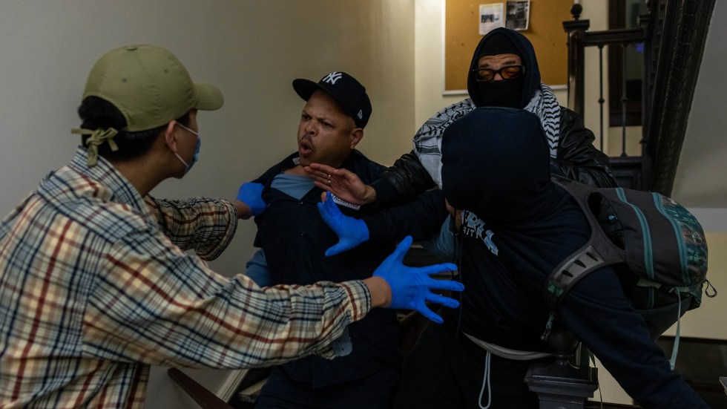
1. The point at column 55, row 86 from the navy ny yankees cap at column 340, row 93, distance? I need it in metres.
Approximately 0.72 m
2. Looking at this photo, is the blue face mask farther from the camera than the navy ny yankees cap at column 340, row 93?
No
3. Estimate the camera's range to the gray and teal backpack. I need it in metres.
Approximately 1.72 m
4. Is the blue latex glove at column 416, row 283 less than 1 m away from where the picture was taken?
No
